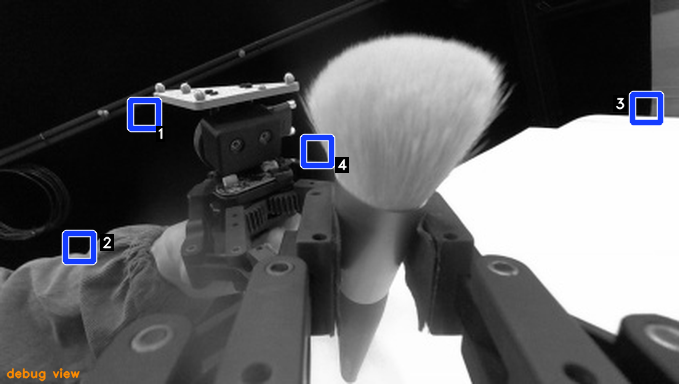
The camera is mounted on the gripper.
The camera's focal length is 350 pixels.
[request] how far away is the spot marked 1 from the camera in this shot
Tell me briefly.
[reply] The spot marked 1 sits about 41.2 inches away.
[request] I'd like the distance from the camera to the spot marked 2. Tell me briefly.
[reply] 42.4 inches or so.
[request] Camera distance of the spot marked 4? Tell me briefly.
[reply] The spot marked 4 sits about 49.5 inches away.
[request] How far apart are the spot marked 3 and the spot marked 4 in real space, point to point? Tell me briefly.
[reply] Straight line: 41.4 inches.
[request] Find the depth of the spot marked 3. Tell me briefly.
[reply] It's about 42.2 inches away.
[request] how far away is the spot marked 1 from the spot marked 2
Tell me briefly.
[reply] About 18.3 inches apart.
